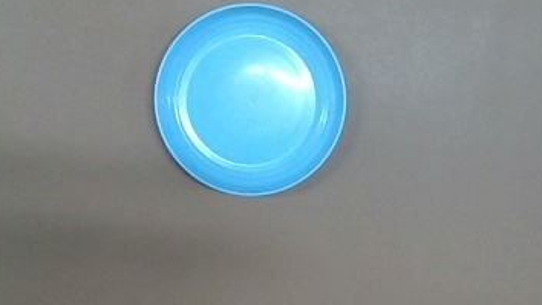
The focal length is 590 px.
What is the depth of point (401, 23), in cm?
63.0
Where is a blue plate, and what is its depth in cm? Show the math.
Position in the image: (250, 104)
Edges: (250, 3), (250, 195)
Span in the image = 195 - 3 = 192 px
Physical span ≈ 19.7 cm
Distance from the camera = focal length · physical span / span in the image = 590 · 19.7 / 192 = 60.5 cm
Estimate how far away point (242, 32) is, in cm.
61.5
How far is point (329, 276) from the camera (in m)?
0.657
